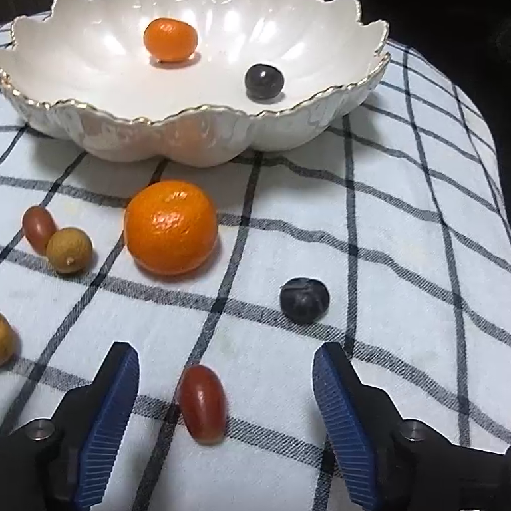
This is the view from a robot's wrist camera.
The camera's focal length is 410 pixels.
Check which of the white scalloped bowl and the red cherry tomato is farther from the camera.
the white scalloped bowl

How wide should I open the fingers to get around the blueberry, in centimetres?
roughly 2.2 cm

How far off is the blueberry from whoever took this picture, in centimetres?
roughly 17.5 cm

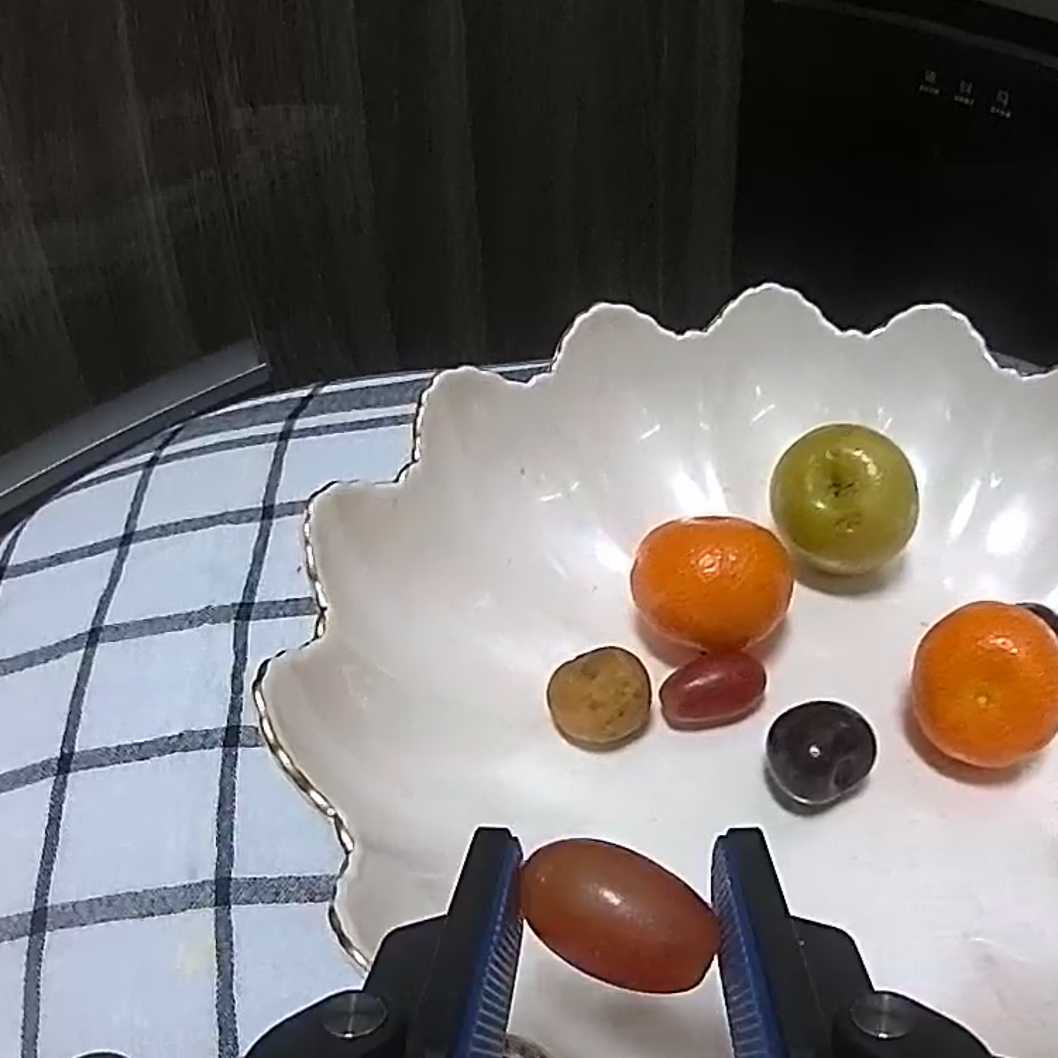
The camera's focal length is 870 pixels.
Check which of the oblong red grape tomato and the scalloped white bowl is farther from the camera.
the scalloped white bowl

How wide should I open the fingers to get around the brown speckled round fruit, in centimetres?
roughly 2.8 cm

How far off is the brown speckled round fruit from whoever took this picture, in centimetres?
roughly 22.7 cm

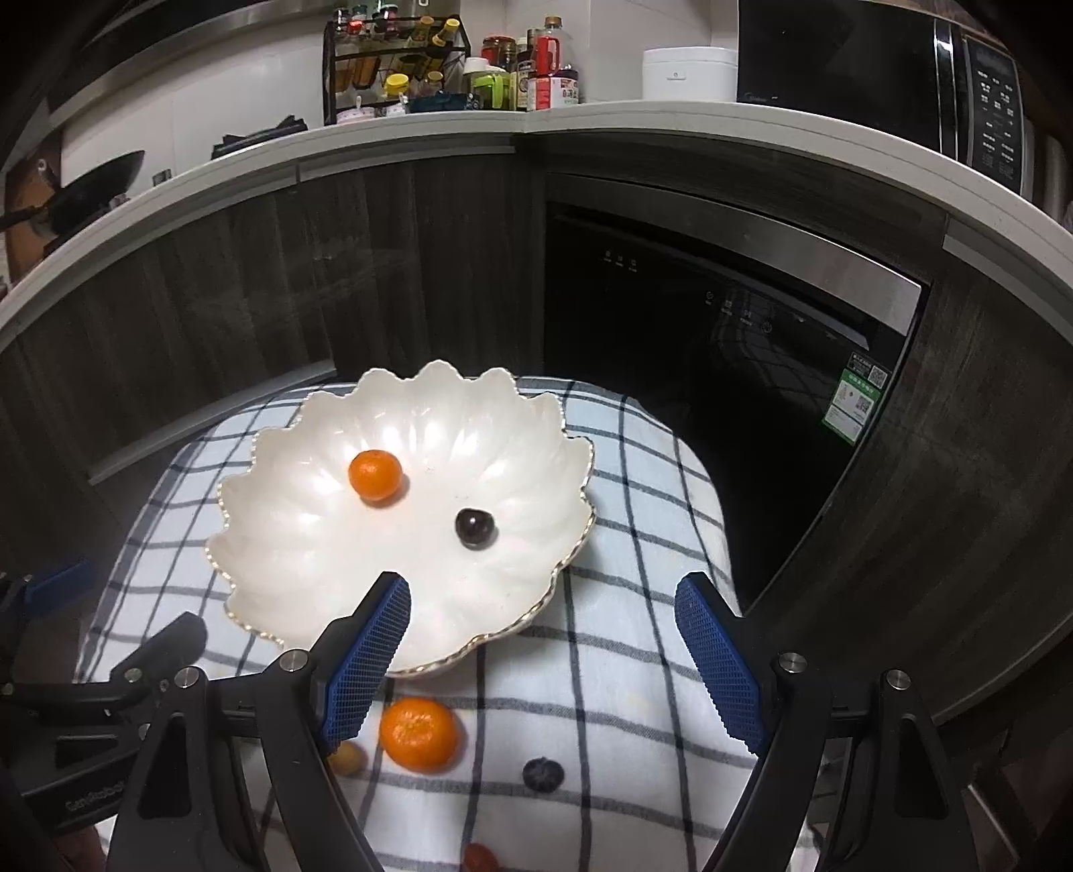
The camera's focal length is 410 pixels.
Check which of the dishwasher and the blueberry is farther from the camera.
the dishwasher

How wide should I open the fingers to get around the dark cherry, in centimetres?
roughly 3.0 cm

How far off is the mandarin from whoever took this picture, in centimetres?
roughly 30.8 cm

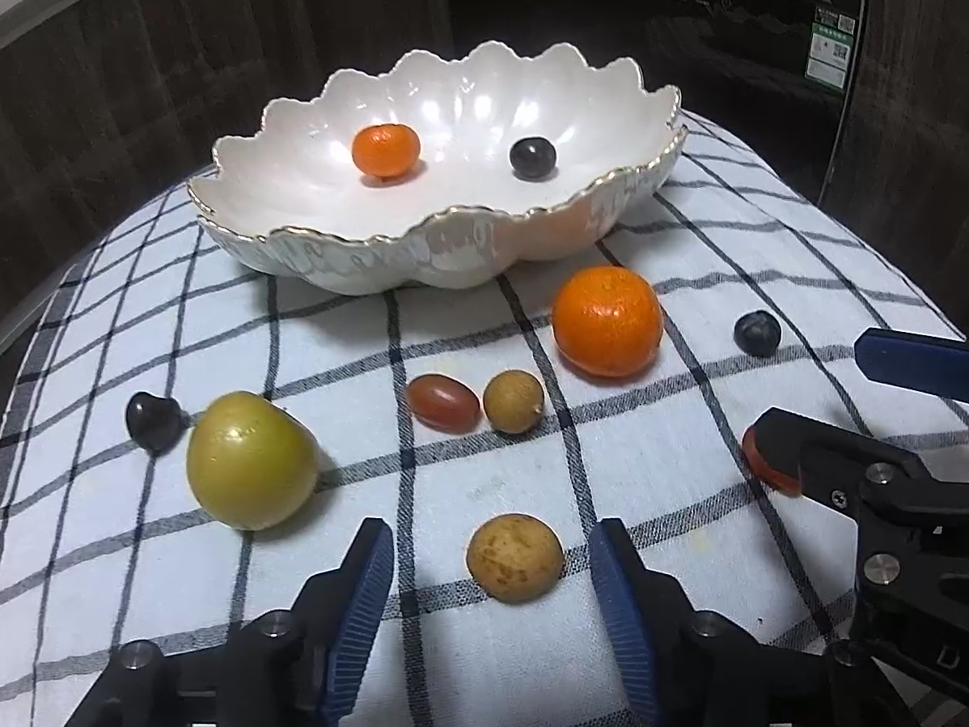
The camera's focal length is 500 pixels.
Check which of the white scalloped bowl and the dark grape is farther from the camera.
the dark grape

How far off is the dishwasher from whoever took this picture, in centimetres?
roughly 41.8 cm

